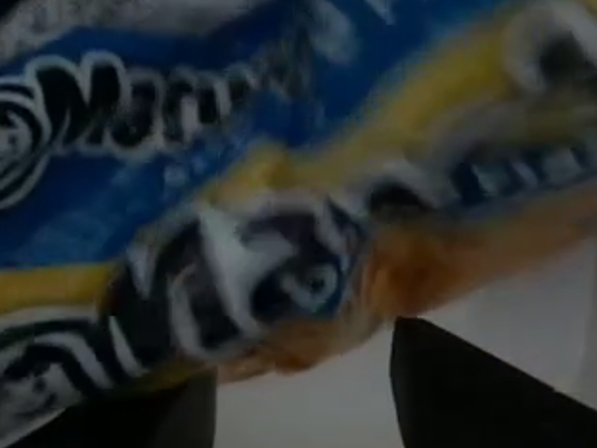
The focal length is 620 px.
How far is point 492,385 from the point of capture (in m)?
0.08

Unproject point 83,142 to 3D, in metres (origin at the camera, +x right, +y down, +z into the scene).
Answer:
(-0.023, -0.008, 0.063)

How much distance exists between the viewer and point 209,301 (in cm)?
6.1

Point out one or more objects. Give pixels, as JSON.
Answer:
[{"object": "blue-yellow packet", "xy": [211, 156]}]

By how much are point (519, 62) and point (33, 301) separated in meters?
0.05

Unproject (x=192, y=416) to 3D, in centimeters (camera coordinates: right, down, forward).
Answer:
(-1.4, 2.5, 8.0)

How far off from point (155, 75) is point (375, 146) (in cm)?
2.5

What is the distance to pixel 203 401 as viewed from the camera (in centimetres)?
8.4

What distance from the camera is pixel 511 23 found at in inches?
2.45

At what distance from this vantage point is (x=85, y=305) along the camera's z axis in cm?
6.2

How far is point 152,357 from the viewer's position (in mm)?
63

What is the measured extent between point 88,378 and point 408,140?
0.135 ft

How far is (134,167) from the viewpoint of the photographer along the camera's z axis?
64 mm

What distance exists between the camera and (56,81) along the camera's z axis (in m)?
0.06
